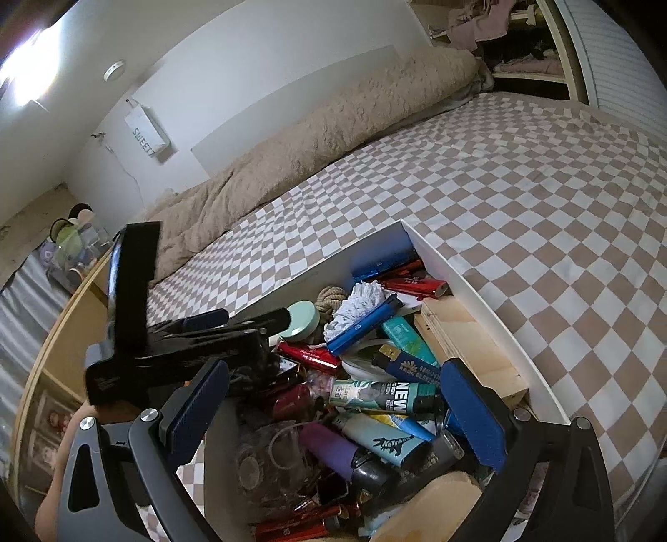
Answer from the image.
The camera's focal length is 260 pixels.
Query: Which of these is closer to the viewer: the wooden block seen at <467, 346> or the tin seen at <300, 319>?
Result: The wooden block is nearer.
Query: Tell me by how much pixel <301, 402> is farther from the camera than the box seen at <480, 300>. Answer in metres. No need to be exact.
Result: 0.05m.
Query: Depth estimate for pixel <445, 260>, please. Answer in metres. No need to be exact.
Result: Looks like 0.20m.
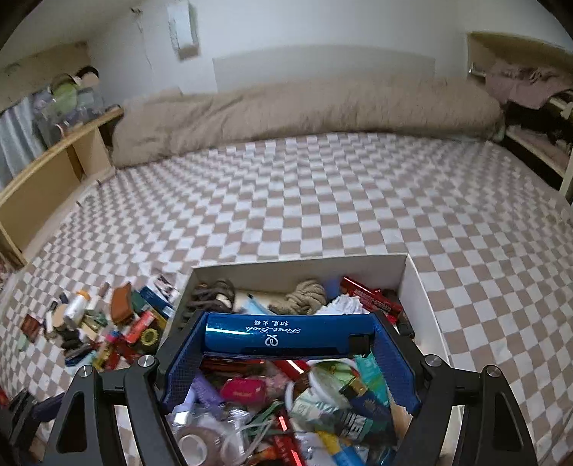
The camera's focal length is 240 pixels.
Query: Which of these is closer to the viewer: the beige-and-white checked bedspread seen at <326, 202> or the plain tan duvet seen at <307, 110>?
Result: The beige-and-white checked bedspread is nearer.
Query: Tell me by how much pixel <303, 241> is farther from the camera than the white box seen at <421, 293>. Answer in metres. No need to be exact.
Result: 0.24m.
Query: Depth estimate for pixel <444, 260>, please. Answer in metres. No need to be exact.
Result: Looks like 0.35m.
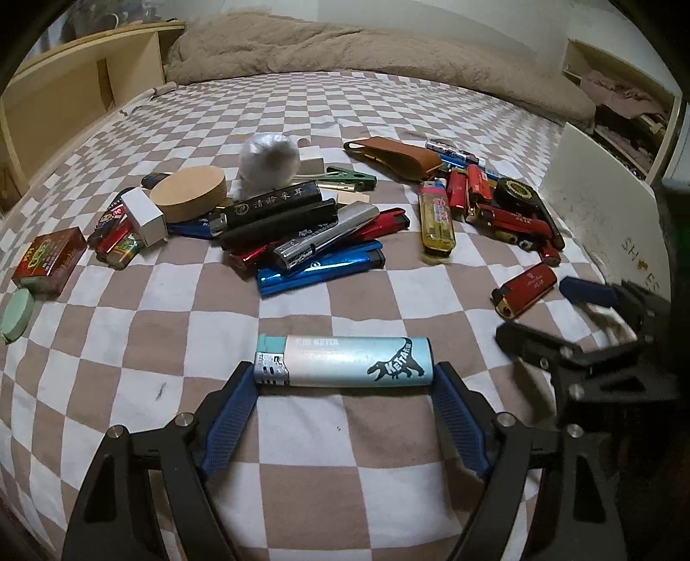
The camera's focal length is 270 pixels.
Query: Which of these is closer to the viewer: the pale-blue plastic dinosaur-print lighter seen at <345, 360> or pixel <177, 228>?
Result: The pale-blue plastic dinosaur-print lighter seen at <345, 360> is nearer.
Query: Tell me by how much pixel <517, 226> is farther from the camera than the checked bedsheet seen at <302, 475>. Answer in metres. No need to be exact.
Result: 0.10m.
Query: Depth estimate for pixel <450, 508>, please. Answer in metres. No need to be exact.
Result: Looks like 0.08m.
